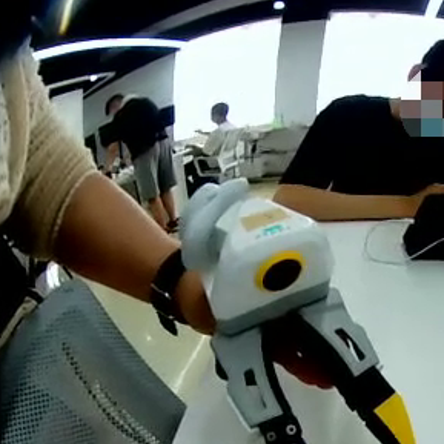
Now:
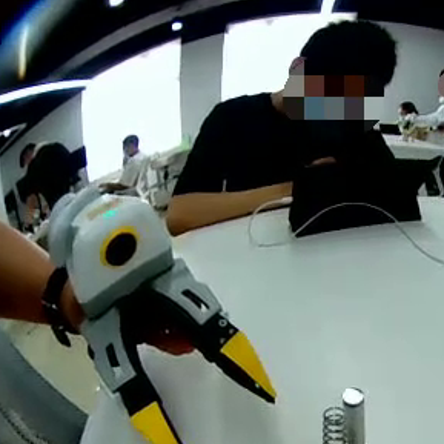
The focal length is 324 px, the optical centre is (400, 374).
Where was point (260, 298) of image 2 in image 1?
[380, 323]
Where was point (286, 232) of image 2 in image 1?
[400, 252]
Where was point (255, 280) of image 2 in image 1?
[374, 300]
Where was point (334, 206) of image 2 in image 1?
out of view
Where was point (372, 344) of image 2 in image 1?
out of view
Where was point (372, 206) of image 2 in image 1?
out of view
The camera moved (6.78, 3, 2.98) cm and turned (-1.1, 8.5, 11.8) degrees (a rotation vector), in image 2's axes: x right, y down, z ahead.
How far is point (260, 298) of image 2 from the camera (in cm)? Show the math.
Same point in image 1: (380, 323)
Lens distortion: too large to triangulate
Depth by eye ≈ 33.2 cm
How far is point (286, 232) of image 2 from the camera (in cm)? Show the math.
Same point in image 1: (400, 252)
Lens distortion: too large to triangulate
Depth by eye ≈ 47.4 cm
